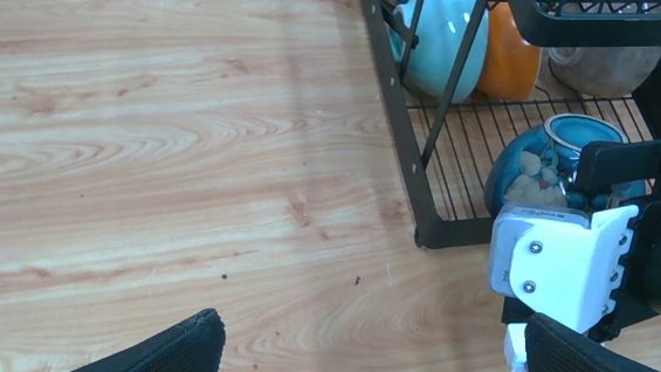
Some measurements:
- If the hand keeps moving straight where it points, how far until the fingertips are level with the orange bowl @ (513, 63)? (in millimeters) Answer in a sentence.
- Depth-wise, along the approach, the orange bowl @ (513, 63) lies in front of the fingers by 348 mm.
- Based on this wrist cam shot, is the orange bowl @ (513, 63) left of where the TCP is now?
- no
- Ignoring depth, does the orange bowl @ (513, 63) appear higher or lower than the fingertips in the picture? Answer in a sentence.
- In the picture, the orange bowl @ (513, 63) appears higher than the fingertips.
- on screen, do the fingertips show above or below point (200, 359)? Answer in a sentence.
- The fingertips appear above point (200, 359) in the photo.
